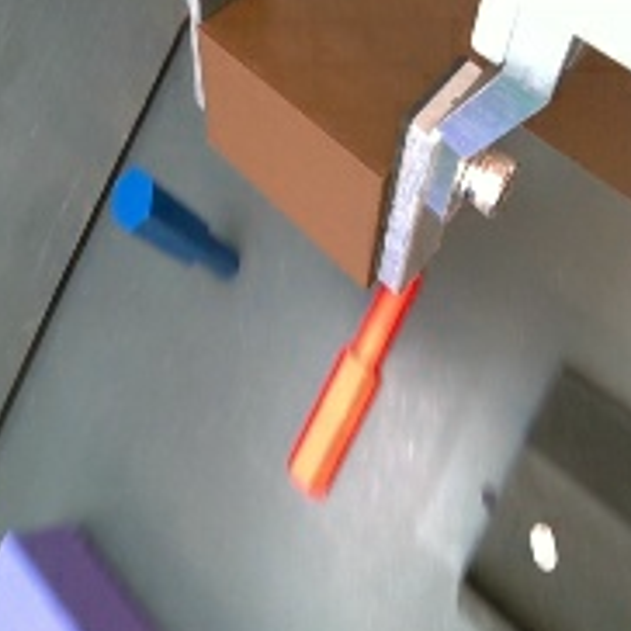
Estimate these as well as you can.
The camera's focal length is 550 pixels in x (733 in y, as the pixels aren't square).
Query: Which one is farther, camera-wise: pixel (x=459, y=514) or pixel (x=171, y=123)?
Result: pixel (x=171, y=123)
Query: Which one's nearer, pixel (x=19, y=542) or pixel (x=175, y=310)?
Result: pixel (x=19, y=542)
Query: Could you work out the distance between pixel (x=171, y=123) and pixel (x=109, y=556), in centimetres? Leave out the unit.
Result: 20.7
Query: Which is further off, pixel (x=341, y=317) or pixel (x=36, y=466)?
Result: pixel (x=36, y=466)
